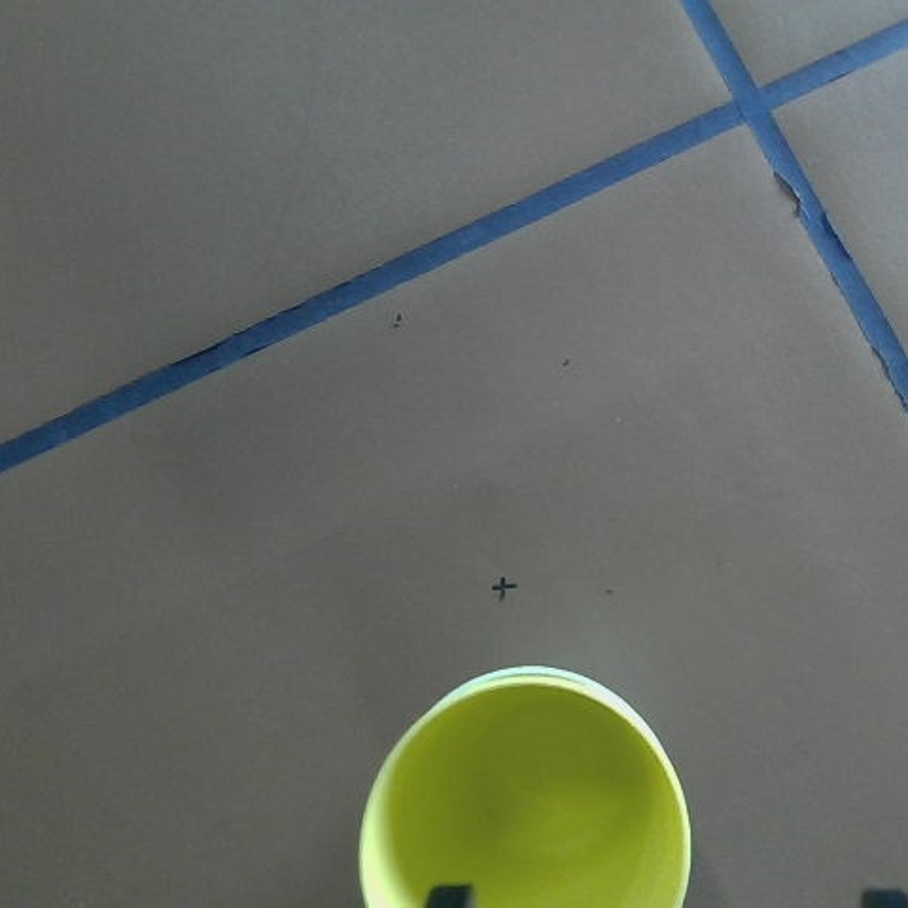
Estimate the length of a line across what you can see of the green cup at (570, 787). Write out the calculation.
Actual size ~ 8.0 cm
Edge pixels: (373, 787), (680, 787)
Size in pixels = 680 - 373 = 307 px
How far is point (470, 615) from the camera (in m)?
0.309
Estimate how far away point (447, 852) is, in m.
0.261
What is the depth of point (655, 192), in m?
0.332
